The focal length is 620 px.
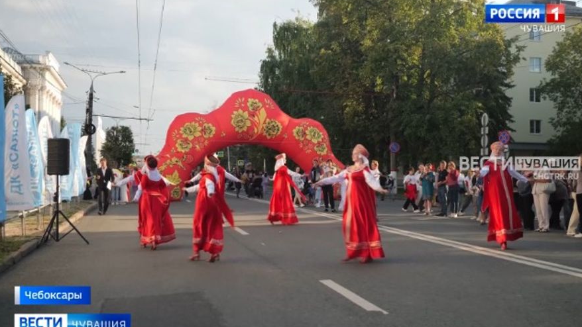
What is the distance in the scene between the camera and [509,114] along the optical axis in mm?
46850

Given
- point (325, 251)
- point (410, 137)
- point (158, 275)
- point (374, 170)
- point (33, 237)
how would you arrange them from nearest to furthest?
point (158, 275) → point (325, 251) → point (33, 237) → point (374, 170) → point (410, 137)

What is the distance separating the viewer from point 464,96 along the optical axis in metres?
35.9

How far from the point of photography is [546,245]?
12.5m

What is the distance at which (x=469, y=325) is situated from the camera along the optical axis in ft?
19.4

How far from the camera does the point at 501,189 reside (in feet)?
38.5

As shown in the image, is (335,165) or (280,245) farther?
(335,165)

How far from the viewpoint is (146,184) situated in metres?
12.5

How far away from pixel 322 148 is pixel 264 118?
346 centimetres

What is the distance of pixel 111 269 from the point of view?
375 inches

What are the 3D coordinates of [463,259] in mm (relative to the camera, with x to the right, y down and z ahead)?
(2845, 1578, 10248)

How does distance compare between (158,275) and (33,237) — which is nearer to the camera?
(158,275)

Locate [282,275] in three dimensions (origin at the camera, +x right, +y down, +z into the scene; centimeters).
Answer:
(-12, 157, 867)

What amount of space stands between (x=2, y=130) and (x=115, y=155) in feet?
205

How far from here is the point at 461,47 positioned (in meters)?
34.8

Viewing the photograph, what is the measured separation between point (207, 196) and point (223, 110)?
20.6m

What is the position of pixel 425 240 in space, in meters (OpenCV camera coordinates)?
(2.80, 1.61, 12.99)

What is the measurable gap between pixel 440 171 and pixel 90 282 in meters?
15.3

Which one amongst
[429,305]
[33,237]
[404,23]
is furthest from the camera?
[404,23]

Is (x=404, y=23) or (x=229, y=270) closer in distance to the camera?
(x=229, y=270)

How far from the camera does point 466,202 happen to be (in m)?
20.7

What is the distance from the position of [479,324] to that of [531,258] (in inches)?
193

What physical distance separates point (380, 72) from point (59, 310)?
30240 millimetres
